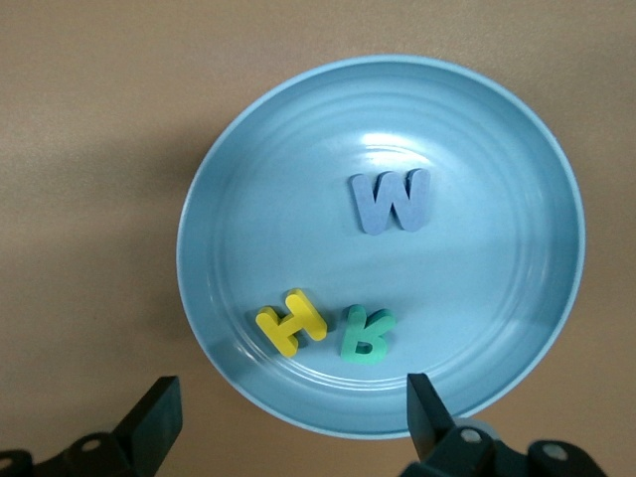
Using the gripper's own axes, the move from the fingertips to the blue plate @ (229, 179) is 1 in left, 3 in up and 1 in forward.
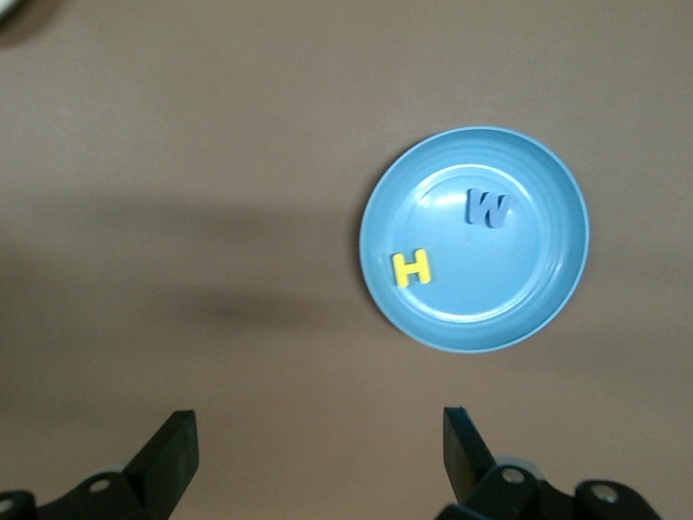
Using the gripper's own axes, the move from the fingertips to the blue plate @ (531, 272) is 7 in right, 1 in up and 9 in forward.
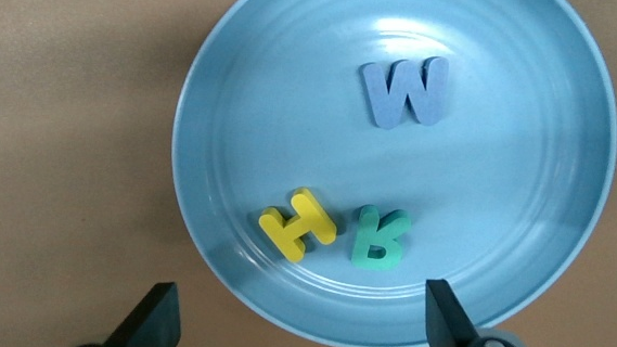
Using the gripper's own axes, the move from the fingertips to the blue plate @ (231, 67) is 1 in left, 3 in up and 1 in forward.
